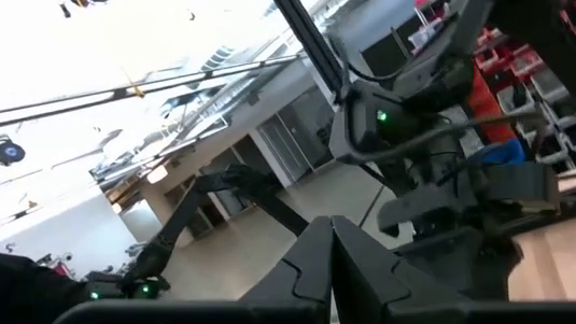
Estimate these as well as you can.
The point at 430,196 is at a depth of 250 millimetres.
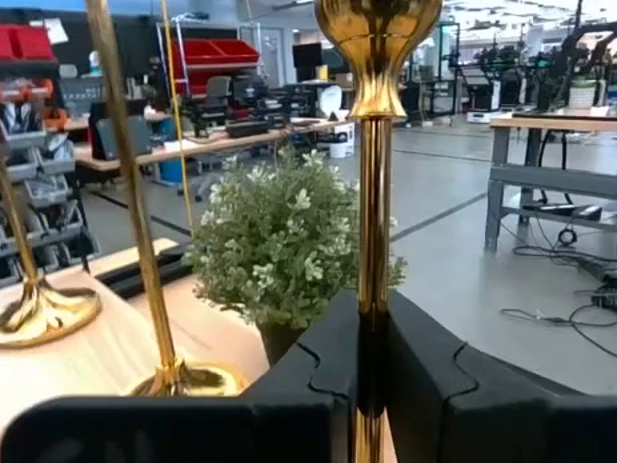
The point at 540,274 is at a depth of 2462 millimetres.
